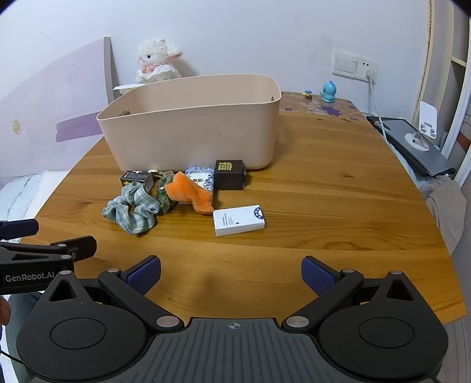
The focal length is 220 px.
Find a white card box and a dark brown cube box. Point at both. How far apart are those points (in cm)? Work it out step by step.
White card box: at (238, 220), depth ≈ 26.1 cm
Dark brown cube box: at (230, 174), depth ≈ 30.0 cm
Offset in the image plane ≈ 6.1 cm
Depth offset = 30.0 - 26.1 = 3.9 cm
Distance = √(offset in the image plane² + depth offset²) = √(6.1² + 3.9²) = 7.2 cm
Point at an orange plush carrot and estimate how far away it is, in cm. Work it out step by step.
Position in the image: (190, 191)
Opposite edges: (171, 182), (213, 211)
Size in the image = √((213 - 171)² + (211 - 182)²) = 51 px
True size ≈ 6.2 cm
Depth = focal length × true size / size in the image = 220 × 6.2 / 51 = 26.7 cm
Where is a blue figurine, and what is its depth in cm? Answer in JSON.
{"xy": [328, 92], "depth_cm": 57.9}
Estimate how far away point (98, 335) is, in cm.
4.4
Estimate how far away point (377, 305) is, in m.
0.057
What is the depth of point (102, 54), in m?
0.534
